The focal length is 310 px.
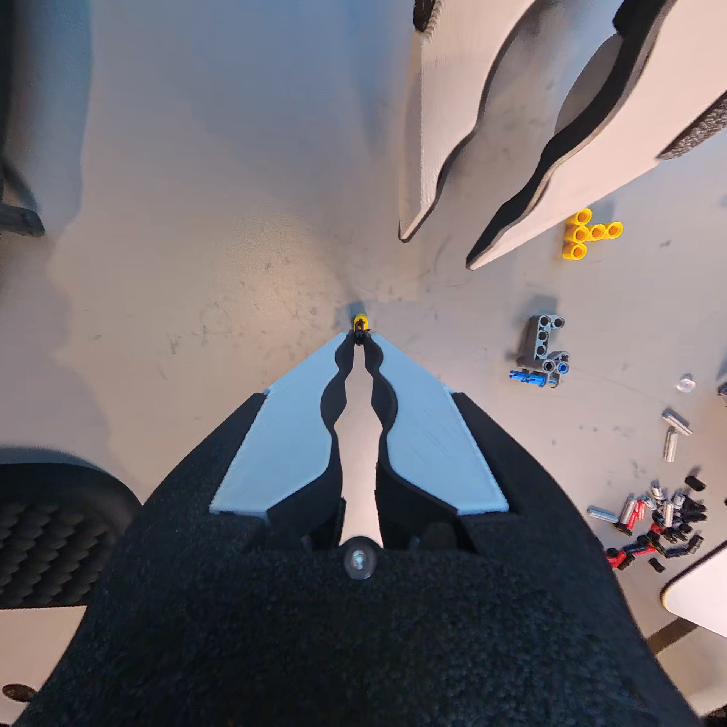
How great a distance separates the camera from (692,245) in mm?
160

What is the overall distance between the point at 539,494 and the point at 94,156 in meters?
0.221

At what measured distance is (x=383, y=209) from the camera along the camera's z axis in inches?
6.02

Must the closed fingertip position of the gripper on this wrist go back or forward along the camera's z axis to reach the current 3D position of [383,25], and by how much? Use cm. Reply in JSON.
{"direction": "back", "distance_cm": 2.6}

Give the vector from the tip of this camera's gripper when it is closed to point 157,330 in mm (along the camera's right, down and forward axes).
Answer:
(-118, -5, 22)

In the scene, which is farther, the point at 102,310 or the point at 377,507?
the point at 377,507

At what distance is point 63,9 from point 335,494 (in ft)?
0.708

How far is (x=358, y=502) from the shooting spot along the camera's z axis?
225 mm

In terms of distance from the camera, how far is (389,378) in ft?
0.336

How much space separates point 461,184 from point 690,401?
202 mm

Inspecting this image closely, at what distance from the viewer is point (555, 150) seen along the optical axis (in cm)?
9.3

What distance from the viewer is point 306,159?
0.144m

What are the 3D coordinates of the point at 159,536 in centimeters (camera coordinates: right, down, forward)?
(-3.9, 3.3, 5.8)

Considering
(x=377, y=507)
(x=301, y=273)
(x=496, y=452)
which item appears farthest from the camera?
(x=377, y=507)

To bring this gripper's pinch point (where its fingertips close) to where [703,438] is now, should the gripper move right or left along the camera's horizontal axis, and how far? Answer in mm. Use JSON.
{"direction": "right", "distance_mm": 229}

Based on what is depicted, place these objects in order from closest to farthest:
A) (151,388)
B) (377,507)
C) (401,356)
1. (401,356)
2. (151,388)
3. (377,507)

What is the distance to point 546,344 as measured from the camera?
0.551 ft

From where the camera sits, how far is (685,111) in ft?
0.246

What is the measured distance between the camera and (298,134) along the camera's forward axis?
14.1cm

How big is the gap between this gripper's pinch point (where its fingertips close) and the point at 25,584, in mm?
316

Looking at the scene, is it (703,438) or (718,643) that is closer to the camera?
(703,438)

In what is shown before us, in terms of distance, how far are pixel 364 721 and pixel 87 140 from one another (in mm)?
220

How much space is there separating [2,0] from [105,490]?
0.244 meters

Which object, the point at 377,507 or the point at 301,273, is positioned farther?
the point at 377,507

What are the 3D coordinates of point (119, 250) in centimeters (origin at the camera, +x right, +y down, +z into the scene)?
(-12.7, -5.9, 15.8)

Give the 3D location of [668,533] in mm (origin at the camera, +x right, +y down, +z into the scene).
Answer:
(234, 131, 234)

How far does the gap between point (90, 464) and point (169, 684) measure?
9.36 inches
